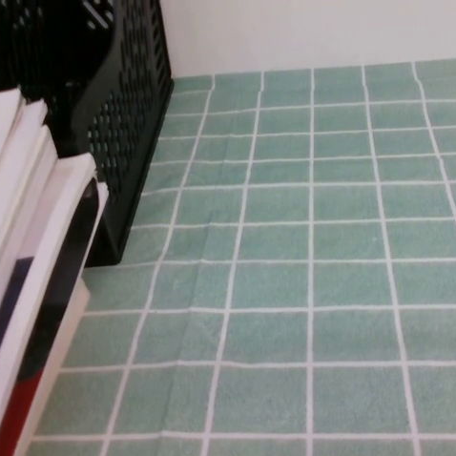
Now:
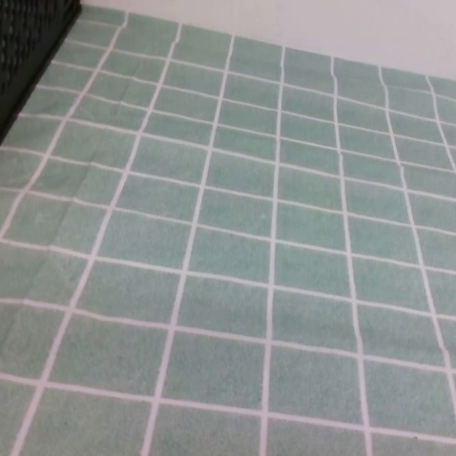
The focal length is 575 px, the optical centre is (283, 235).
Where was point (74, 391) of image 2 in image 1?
[236, 438]
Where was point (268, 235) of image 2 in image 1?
[383, 256]
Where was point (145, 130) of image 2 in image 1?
[250, 181]
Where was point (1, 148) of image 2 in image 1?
[132, 228]
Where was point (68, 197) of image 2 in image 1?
[196, 260]
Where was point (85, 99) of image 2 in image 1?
[193, 166]
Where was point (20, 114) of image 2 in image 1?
[142, 194]
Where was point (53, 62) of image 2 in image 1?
[160, 139]
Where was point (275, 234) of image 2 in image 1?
[389, 254]
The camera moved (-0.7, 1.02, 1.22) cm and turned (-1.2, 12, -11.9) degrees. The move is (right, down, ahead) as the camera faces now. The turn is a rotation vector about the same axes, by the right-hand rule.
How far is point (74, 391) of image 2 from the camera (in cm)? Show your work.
Same point in image 1: (236, 438)
Lens distortion: small
With the camera's turn undone = (236, 438) rotated by (1.2, -12, 11.9) degrees = (70, 407)
Parallax in y = 407 - 391 = 16 px
Pixels from centre = 407 - 235 = 172 px
Depth = (focal length * move down - pixels from centre * move ahead) / parallax = (575 * 1.02 - 172 * 1.22) / 16 = (586.5 - 209.84) / 16 = 376.66 / 16 = 23.5 cm
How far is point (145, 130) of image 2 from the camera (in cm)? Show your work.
Same point in image 1: (250, 181)
Lens distortion: small
With the camera's turn undone = (250, 181) rotated by (1.2, -12, 11.9) degrees = (140, 148)
Parallax in y = 148 - 130 = 18 px
Pixels from centre = 148 - 235 = -87 px
Depth = (focal length * move down - pixels from centre * move ahead) / parallax = (575 * 1.02 - (-87) * 1.22) / 18 = (586.5 - (-106.14)) / 18 = 692.64 / 18 = 38.5 cm
